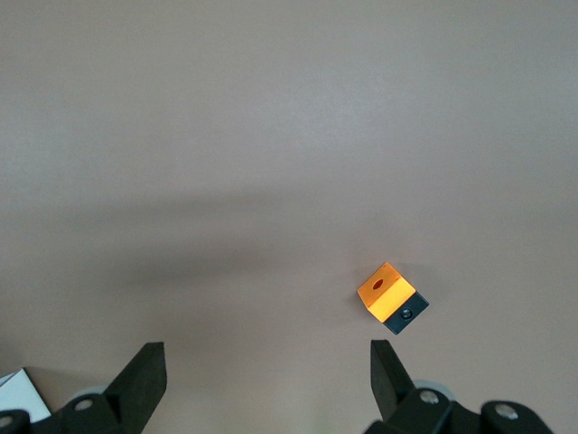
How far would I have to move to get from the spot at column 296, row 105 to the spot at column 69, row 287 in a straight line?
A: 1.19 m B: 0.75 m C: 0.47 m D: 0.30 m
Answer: C
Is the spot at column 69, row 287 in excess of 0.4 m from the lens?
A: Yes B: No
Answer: A
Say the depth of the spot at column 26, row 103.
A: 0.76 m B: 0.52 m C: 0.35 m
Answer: B
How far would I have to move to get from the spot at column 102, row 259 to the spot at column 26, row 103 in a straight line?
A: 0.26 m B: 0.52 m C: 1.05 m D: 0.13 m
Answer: A
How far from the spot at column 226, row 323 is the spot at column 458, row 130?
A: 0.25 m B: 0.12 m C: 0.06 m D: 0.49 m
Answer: D
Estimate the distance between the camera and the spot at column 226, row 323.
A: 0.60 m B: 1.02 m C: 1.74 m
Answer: A
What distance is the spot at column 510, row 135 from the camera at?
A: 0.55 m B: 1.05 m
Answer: A
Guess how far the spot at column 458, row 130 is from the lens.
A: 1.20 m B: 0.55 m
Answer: B
